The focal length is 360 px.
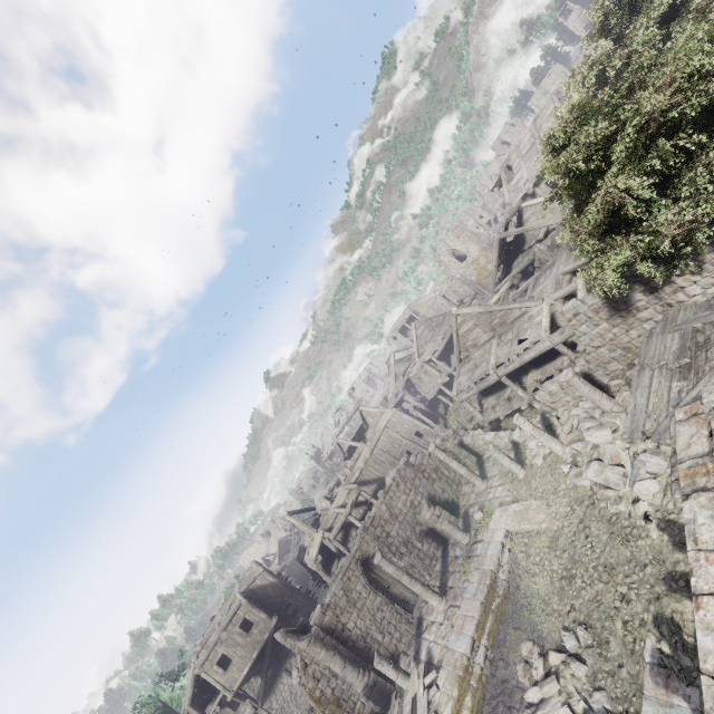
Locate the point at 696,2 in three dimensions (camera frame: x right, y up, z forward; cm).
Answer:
(1333, 1390, 1401)

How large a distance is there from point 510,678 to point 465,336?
17287 millimetres

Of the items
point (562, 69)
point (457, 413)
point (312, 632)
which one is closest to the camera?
point (312, 632)

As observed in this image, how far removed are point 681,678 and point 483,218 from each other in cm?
7770

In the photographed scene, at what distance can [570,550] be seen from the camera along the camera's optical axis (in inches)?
509

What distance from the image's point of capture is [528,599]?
13672 mm

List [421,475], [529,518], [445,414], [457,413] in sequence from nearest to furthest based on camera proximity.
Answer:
[529,518] → [421,475] → [457,413] → [445,414]

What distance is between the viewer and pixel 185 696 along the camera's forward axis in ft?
87.9

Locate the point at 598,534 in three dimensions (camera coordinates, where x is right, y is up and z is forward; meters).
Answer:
(8.16, -6.01, 12.06)

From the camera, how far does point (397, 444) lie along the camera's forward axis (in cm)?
3656

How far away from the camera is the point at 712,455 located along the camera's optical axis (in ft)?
12.2

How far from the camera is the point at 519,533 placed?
53.5 ft

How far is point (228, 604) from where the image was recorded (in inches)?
1182

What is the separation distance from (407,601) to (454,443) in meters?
9.99

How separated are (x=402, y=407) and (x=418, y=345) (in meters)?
10.3

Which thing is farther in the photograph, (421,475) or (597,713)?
(421,475)

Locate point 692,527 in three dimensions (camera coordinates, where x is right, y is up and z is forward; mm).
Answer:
(3301, -1675, 3516)

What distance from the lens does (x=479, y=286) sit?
52.4 metres

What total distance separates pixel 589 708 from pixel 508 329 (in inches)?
658

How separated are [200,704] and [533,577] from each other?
1075 inches

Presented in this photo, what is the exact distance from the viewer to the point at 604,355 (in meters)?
14.7

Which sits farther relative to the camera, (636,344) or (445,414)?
(445,414)

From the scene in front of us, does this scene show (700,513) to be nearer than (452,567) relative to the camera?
Yes
